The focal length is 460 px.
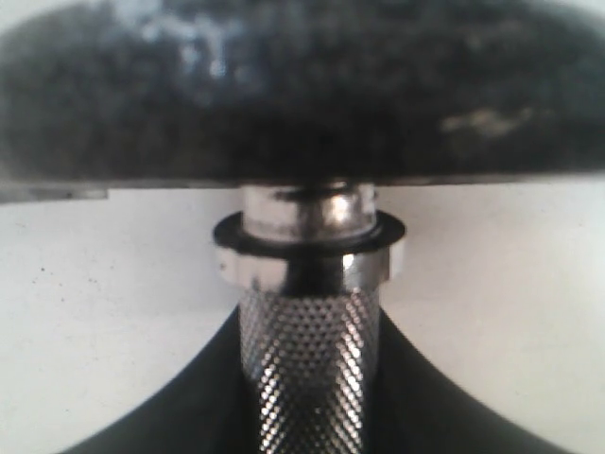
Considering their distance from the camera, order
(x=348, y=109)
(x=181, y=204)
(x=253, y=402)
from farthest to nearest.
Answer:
(x=181, y=204) → (x=253, y=402) → (x=348, y=109)

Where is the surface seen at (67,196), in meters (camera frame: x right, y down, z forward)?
(-0.063, -0.003, 0.126)

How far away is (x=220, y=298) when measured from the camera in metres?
0.13

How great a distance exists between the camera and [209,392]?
0.244 feet

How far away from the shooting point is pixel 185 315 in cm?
13.5

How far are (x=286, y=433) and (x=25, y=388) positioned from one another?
10.2 cm

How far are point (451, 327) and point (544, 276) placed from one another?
2.9cm

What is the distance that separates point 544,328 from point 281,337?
93 mm

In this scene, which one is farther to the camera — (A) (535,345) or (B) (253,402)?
(A) (535,345)

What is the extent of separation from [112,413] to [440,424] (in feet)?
0.37

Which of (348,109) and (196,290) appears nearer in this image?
(348,109)

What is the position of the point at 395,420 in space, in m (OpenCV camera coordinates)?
(0.014, 0.032, 0.069)

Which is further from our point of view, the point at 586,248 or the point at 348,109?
the point at 586,248

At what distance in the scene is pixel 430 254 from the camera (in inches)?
5.10

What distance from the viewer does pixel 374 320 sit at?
0.08 meters

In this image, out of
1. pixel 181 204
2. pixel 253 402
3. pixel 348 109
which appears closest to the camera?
pixel 348 109

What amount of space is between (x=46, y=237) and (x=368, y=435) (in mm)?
100

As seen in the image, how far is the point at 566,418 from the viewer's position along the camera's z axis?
14.1 centimetres

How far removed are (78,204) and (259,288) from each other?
7.6 centimetres

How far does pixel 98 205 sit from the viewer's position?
0.420ft

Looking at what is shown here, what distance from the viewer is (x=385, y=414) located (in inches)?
3.00

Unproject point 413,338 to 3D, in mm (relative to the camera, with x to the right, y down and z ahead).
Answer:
(33, 38, 135)

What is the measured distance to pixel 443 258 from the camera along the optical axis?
0.13m
